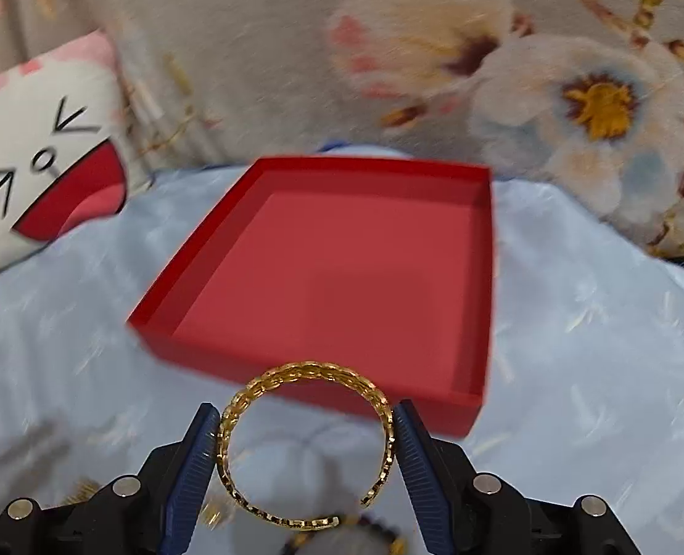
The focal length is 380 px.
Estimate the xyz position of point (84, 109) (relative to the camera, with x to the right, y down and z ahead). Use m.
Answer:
(-0.357, -0.254, 0.418)

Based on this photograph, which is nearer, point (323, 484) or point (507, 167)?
point (323, 484)

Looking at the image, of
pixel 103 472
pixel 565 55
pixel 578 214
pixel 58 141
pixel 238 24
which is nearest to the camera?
pixel 103 472

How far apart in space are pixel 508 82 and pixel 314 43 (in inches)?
7.48

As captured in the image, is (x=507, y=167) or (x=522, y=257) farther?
(x=507, y=167)

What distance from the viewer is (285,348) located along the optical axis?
0.273 m

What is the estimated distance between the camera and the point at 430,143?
37.3cm

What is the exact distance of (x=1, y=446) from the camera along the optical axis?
192 millimetres

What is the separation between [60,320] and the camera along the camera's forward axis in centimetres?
31.1

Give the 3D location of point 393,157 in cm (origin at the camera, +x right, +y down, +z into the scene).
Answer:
(5.1, -11.6, 35.6)

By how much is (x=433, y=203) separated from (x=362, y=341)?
0.178 meters

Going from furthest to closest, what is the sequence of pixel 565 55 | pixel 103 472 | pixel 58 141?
pixel 58 141 → pixel 565 55 → pixel 103 472

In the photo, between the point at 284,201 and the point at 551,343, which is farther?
the point at 284,201

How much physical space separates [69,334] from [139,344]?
0.091 meters

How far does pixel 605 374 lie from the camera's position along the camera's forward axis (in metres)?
0.226

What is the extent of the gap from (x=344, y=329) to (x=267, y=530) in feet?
0.496

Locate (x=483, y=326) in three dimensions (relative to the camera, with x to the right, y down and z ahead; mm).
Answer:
(92, 30, 234)

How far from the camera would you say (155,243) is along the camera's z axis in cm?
38.2

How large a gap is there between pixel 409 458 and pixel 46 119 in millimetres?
580

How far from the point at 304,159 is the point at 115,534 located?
0.377 meters

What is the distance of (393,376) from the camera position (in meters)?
0.246

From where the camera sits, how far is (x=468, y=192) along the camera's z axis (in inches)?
13.95

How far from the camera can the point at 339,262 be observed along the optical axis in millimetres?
331
